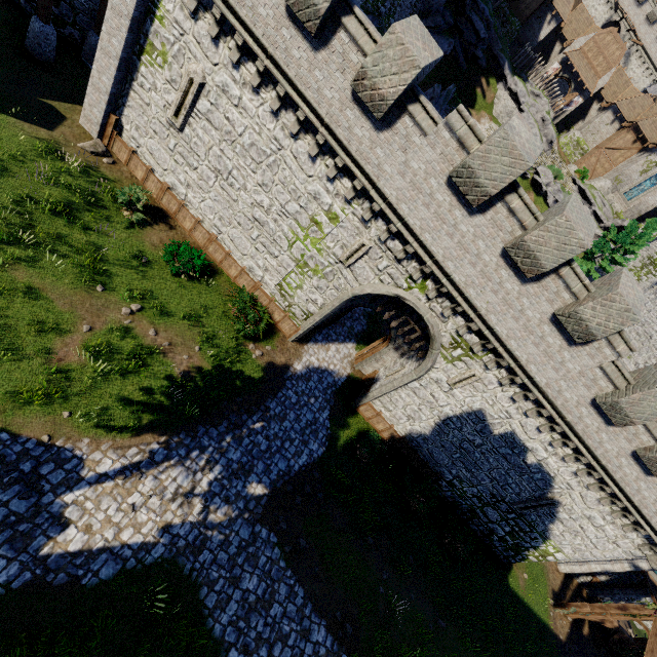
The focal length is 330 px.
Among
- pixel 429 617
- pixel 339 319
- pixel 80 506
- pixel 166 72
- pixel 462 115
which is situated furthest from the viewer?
pixel 339 319

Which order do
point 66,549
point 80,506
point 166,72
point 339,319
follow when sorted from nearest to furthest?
point 66,549
point 80,506
point 166,72
point 339,319

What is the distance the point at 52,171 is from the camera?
12.6 meters

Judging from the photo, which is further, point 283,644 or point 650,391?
point 650,391

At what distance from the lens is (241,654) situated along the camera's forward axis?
30.2ft

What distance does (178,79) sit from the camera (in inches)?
493

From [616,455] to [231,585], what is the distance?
1535 cm

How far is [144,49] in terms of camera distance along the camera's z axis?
40.8ft

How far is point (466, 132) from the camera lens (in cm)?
979

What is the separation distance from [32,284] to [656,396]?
20983mm

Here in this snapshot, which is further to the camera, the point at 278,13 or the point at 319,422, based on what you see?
the point at 319,422

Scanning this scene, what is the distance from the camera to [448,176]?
1052 centimetres

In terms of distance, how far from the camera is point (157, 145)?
46.8ft

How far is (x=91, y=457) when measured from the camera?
941 centimetres

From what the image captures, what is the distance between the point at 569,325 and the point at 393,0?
90.3 feet

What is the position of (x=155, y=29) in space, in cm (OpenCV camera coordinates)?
(-627, -1085, 1191)

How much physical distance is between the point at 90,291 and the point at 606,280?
57.3 ft

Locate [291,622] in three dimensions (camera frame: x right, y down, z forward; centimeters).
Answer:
(-117, 921, 1029)

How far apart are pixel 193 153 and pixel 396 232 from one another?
9196 millimetres

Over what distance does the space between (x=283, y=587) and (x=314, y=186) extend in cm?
1420

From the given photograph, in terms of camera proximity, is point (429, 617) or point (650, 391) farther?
point (429, 617)

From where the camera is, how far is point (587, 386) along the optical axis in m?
12.4

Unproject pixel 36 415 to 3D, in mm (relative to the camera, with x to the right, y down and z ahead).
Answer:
(-8043, 2389, 9047)
